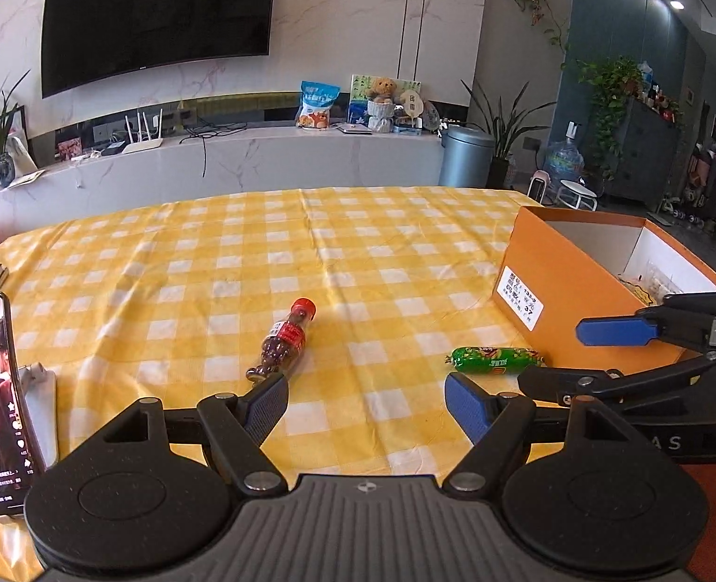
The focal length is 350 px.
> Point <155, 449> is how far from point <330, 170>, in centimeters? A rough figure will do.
Best guess: 161 cm.
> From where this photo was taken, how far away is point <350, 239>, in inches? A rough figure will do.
Somewhere near 18 in.
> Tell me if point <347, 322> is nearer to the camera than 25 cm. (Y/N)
N
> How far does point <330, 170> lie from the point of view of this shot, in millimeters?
The camera is 1556 mm from point <330, 170>.
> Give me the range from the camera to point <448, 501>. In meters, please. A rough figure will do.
Close to 0.05 m.
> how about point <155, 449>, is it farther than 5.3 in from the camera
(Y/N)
N
